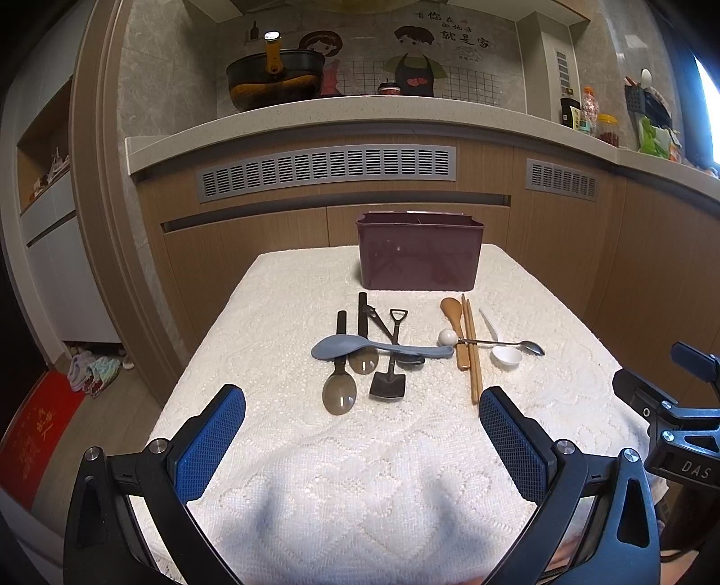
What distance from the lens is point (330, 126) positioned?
0.483 meters

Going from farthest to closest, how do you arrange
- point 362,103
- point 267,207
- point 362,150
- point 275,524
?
1. point 267,207
2. point 362,150
3. point 362,103
4. point 275,524

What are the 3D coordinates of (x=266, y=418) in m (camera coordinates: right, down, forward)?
(-0.085, 0.102, 0.223)

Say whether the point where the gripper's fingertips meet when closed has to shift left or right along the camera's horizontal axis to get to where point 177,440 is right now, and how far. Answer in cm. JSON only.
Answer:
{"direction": "left", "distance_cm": 5.8}

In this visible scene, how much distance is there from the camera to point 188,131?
1.417ft

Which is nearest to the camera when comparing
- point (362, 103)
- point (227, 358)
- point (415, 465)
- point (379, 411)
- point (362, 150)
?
point (415, 465)

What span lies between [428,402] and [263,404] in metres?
0.153

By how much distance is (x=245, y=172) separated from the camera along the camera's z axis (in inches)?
20.43

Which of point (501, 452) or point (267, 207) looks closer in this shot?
point (501, 452)

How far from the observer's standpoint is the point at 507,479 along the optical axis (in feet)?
0.507

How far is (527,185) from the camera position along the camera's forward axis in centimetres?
54.1

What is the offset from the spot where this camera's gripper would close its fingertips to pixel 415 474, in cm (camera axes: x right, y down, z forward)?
(4.0, 8.9, 4.2)

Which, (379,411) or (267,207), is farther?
(267,207)

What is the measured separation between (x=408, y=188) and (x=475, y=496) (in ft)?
1.838

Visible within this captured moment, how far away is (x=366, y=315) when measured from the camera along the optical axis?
1.175 feet

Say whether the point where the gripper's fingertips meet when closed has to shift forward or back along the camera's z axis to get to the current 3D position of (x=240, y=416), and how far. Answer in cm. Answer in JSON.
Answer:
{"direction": "back", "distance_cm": 3.0}

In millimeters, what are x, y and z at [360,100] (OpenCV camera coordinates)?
(-1, -402, 437)

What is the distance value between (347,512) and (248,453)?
0.309 ft

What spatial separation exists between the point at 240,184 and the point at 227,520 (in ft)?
1.975

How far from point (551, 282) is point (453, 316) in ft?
1.826

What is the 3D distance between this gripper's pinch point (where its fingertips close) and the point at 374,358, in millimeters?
159

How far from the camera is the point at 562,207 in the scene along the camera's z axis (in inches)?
22.17

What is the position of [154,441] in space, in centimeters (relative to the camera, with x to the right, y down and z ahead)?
(-6.7, 4.4, 6.2)

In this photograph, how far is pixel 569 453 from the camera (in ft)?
0.184

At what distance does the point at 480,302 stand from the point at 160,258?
763 millimetres

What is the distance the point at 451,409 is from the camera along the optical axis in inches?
8.81

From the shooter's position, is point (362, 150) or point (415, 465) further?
point (362, 150)
